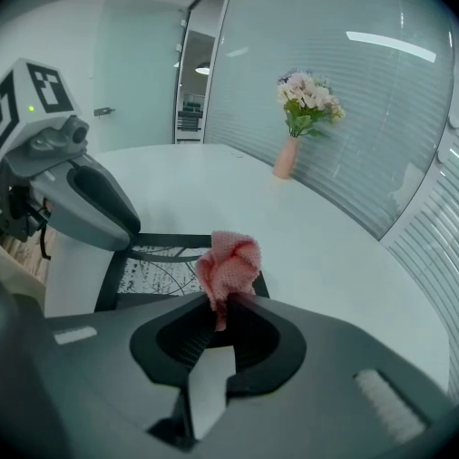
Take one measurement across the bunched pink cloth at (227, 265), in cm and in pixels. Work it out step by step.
True span ≈ 6.7 cm
Endpoints: (215, 313), (237, 233)
Span in pixels = √((237 − 215)² + (313 − 233)²) = 83 px
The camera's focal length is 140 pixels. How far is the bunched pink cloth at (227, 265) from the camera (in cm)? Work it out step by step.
Depth = focal length × true span ÷ span in pixels = 140 × 6.7 ÷ 83 = 11.3 cm
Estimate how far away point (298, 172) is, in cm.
41.8
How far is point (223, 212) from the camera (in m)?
0.221
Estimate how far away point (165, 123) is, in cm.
136.6
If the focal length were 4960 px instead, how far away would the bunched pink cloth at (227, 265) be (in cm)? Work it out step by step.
Depth = focal length × true span ÷ span in pixels = 4960 × 6.7 ÷ 83 = 400.4 cm
